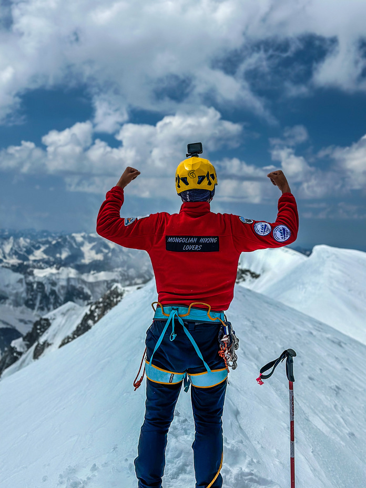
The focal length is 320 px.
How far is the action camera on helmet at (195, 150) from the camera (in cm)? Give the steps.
Edges: (187, 149), (202, 149)
True size: about 17.5 cm
Size in the image = 202 - 187 = 15 px
Depth = focal length * true size / size in the image = 320 * 17.5 / 15 = 373.3 cm
